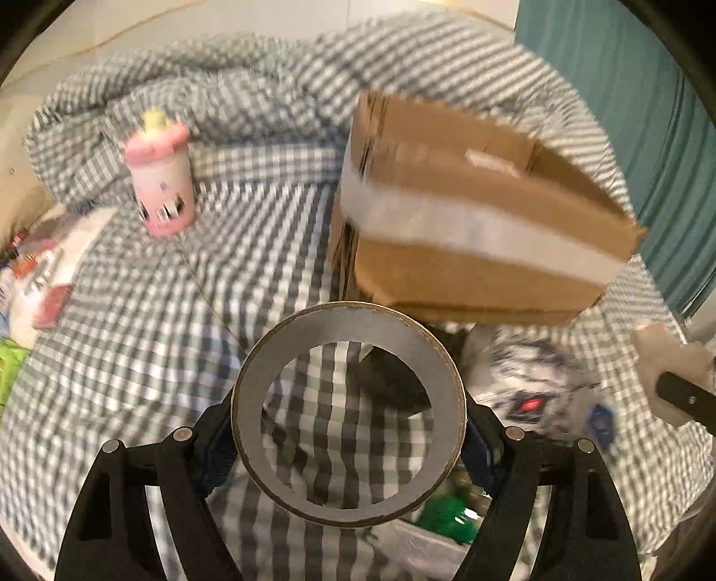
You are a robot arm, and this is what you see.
Is it the pink bottle at (161, 178) or the cardboard box at (470, 223) that's closer to the camera?
The cardboard box.
In terms of distance to the camera, which is greater: the black-and-white patterned packet at (537, 384) or the spot at pixel (123, 321)?
The spot at pixel (123, 321).
Camera-to-tape roll at (349, 389) range?
19.3 centimeters.
Could you estimate how far the spot at pixel (358, 504) is from the camera?
13.6 centimeters.
What is the depth value of the checked bedding at (178, 313)?
21.1 centimeters.
